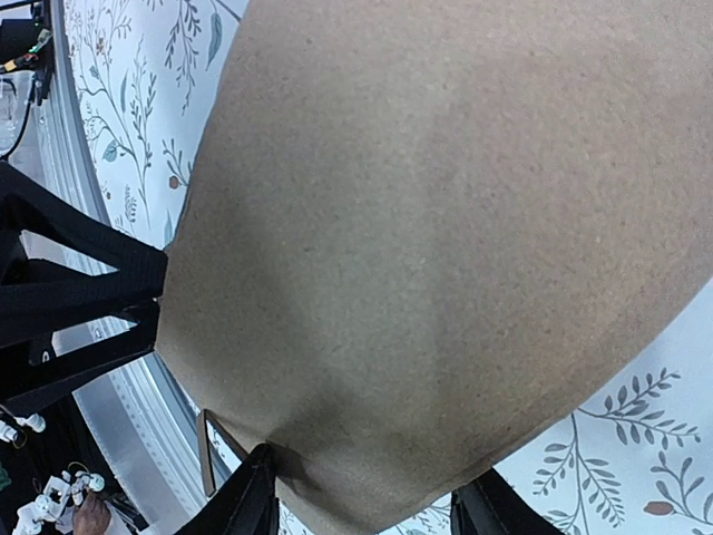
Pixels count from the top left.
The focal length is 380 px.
Prompt: How much more distant than the spot at x=625, y=192 is the spot at x=156, y=459? Answer in a sentence.
Response: How much farther the spot at x=156, y=459 is than the spot at x=625, y=192 from the camera: 9.9 in.

Prompt: From the camera's point of view, is the spot at x=378, y=502 or the spot at x=182, y=513 farther away? Answer in a sentence.
Response: Depth comparison of the spot at x=182, y=513 and the spot at x=378, y=502: the farther is the spot at x=182, y=513.

Prompt: depth of the spot at x=192, y=359
Answer in a sentence.
Response: From the lens, the spot at x=192, y=359 is about 4.2 in away.

Prompt: How far away from the viewer does the spot at x=257, y=105 sit? Answer in a sentence.
Response: The distance from the camera to the spot at x=257, y=105 is 4.4 in.

Prompt: dist the spot at x=156, y=459 to the spot at x=589, y=440? Answer in a sentence.
Response: From the spot at x=156, y=459 to the spot at x=589, y=440 it is 15.1 in.

Prompt: How far back from the lens is the spot at x=589, y=440? Tell me briefly.
Response: The spot at x=589, y=440 sits 3.6 in from the camera.

